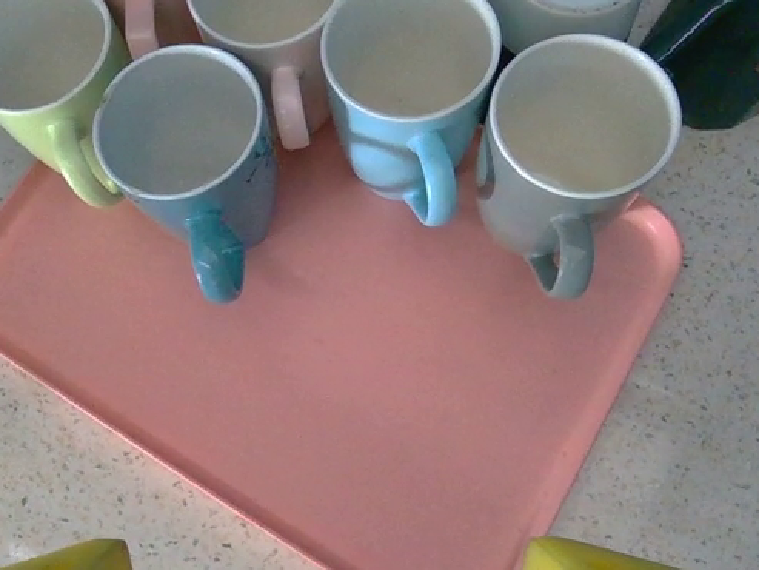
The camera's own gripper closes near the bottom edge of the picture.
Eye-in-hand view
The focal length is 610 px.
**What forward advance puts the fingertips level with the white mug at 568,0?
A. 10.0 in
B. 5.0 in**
A

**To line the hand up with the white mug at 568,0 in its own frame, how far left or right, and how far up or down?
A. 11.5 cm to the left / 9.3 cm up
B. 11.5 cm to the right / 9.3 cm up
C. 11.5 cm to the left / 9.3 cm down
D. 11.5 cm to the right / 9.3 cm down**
B

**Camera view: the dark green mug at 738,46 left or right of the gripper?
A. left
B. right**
B

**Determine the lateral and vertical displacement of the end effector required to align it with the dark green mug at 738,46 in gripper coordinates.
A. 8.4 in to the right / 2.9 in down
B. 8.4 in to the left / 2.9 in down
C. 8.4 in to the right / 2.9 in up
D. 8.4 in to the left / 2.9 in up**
C

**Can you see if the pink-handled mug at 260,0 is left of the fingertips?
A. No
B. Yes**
B

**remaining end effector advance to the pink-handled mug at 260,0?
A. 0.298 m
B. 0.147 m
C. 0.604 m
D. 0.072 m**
A

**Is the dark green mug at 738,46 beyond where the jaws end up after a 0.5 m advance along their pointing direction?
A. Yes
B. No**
B

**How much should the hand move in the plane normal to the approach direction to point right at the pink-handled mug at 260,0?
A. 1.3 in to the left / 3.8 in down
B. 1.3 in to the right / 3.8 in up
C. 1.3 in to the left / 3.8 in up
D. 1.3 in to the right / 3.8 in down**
C

